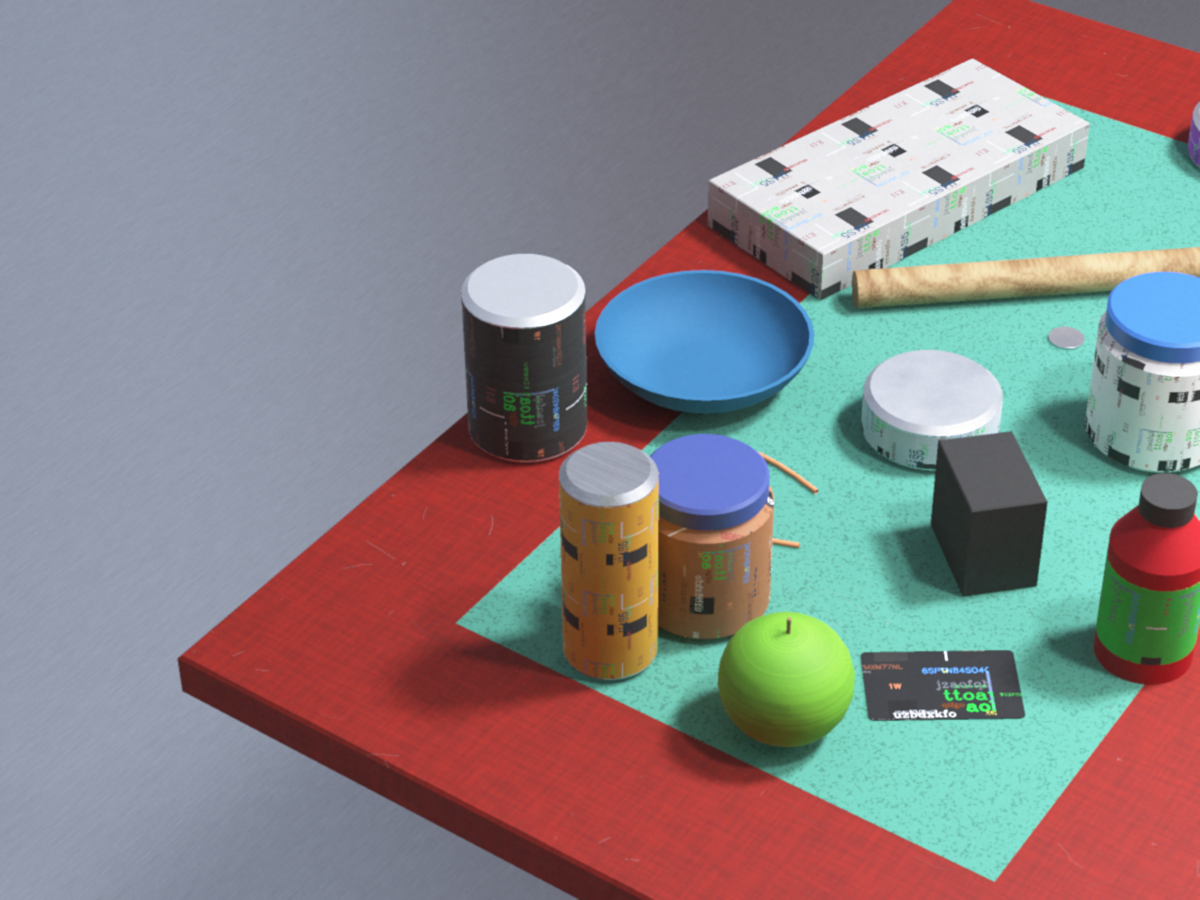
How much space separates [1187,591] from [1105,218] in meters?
0.464

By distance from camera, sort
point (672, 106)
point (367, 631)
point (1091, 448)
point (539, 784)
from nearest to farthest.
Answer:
point (539, 784) < point (367, 631) < point (1091, 448) < point (672, 106)

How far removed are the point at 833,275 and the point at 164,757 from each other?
3.110ft

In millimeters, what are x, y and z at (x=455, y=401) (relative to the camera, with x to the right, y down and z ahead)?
(-154, -52, 2798)

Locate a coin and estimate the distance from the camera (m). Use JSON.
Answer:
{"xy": [1066, 338], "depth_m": 1.697}

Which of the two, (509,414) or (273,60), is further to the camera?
(273,60)

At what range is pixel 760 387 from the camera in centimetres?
165.3

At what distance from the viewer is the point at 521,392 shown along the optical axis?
1567 mm

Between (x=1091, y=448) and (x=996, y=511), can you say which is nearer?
(x=996, y=511)

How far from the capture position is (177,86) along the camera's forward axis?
330.8 centimetres

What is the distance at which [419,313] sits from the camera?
292.3 cm

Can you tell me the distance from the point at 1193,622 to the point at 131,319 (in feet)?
5.674

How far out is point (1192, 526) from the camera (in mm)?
1401

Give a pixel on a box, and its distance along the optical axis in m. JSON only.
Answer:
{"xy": [896, 177], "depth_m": 1.780}

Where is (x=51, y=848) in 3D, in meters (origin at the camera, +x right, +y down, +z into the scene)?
(-0.483, 0.351, 2.305)

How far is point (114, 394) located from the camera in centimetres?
281.3

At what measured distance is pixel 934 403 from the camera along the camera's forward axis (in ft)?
5.220

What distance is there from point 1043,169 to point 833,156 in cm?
15.0

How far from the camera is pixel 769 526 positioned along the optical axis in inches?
57.15
